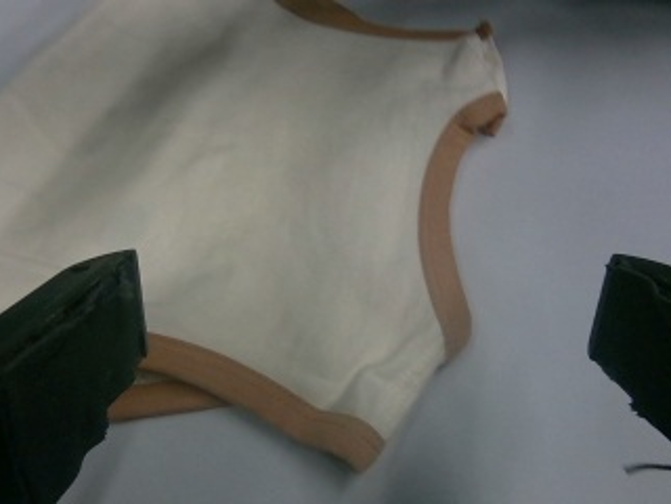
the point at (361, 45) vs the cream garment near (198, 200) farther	The point at (361, 45)
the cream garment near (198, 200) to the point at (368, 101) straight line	9.3 centimeters
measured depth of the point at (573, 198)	18.9 centimeters
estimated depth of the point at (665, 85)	22.8 centimeters
